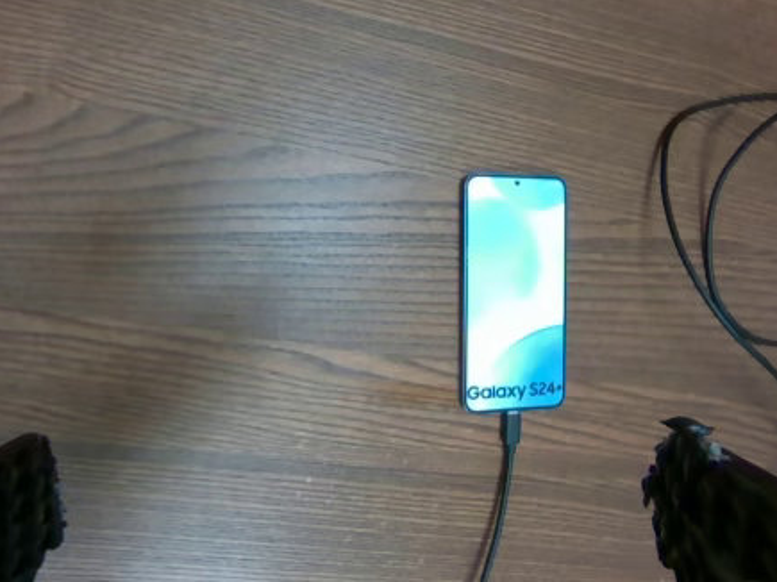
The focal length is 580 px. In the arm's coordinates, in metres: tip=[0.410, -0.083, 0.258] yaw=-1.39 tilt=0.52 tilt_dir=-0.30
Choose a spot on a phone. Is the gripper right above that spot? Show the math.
Phone: pixel (513, 206)
Spot straight below the gripper: (224, 318)
Gap right in the image ≈ 0.187 m
Gap up in the image ≈ 0.073 m
Image right, in the arm's axes = (cos(yaw), sin(yaw)) = (cos(-1.39), sin(-1.39)) = (0.180, -0.984)
Image up, in the arm's axes = (-sin(yaw), cos(yaw)) = (0.984, 0.180)
Move = gap right · image right + gap up · image up = 0.187 · (0.180, -0.984) + 0.073 · (0.984, 0.180) = (0.105, -0.171) m
Goal = tip + move = (0.410, -0.083) + (0.105, -0.171) = (0.515, -0.254) m
Distance to move = √(0.105² + (-0.171)²) = 0.201 m
Lined up (within 0.02 m)? 0.201 ≥ 0.02, so no
